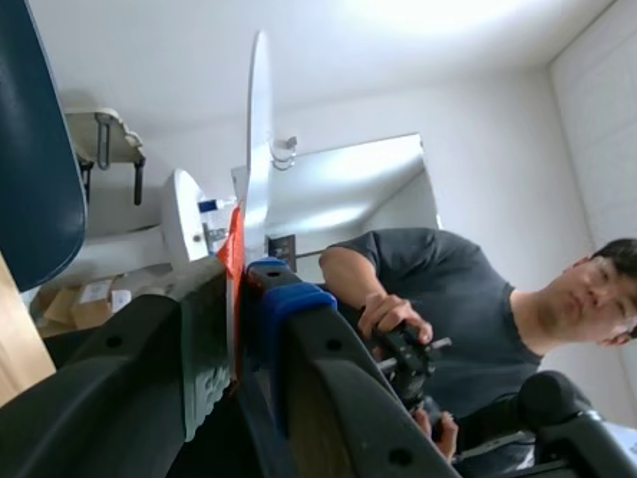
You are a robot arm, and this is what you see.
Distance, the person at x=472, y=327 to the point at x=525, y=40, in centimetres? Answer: Roughly 171 cm in a straight line.
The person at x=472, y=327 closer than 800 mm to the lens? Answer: no
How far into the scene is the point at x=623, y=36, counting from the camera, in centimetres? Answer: Roughly 220 cm from the viewpoint.
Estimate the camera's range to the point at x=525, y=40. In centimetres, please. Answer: It's roughly 241 cm from the lens.
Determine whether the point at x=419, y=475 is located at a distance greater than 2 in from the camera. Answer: yes
